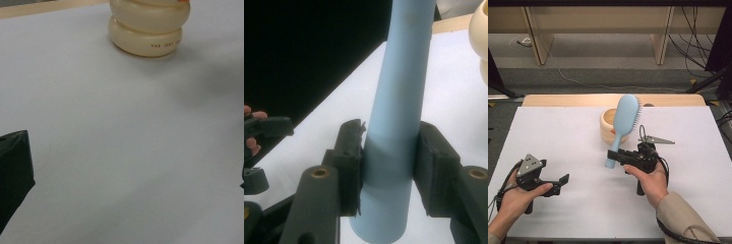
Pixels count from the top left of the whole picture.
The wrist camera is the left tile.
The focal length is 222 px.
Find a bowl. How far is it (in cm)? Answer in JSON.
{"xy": [150, 28], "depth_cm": 25.8}
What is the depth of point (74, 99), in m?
0.228
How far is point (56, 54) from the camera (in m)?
0.281
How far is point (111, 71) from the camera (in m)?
0.268
